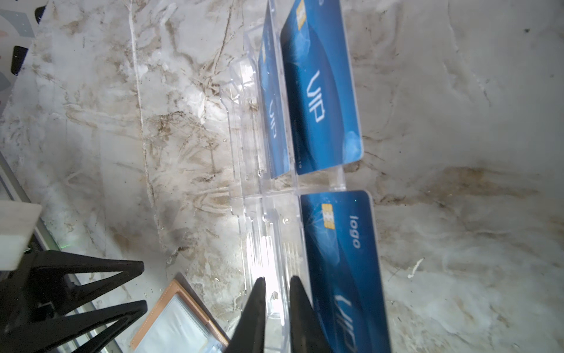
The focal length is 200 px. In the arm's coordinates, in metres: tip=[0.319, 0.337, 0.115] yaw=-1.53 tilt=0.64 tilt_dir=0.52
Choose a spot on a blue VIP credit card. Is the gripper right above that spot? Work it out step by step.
Blue VIP credit card: at (347, 293)
Going straight down, the gripper lands at: (310, 242)
Offset right in the image ≈ 0.032 m
Offset up in the image ≈ 0.003 m
Image right, in the arm's axes = (cos(yaw), sin(yaw)) = (cos(-1.53), sin(-1.53)) = (0.041, -0.999)
Image up, in the arm's axes = (-sin(yaw), cos(yaw)) = (0.999, 0.041)
Move = offset right * image right + offset up * image up = 0.032 * (0.041, -0.999) + 0.003 * (0.999, 0.041) = (0.004, -0.032) m
Target = tip + move = (0.319, 0.337) + (0.004, -0.032) = (0.323, 0.305) m
Length of the move = sqrt(0.004^2 + (-0.032)^2) = 0.032 m
Lined up (within 0.02 m)? 0.032 >= 0.02, so no
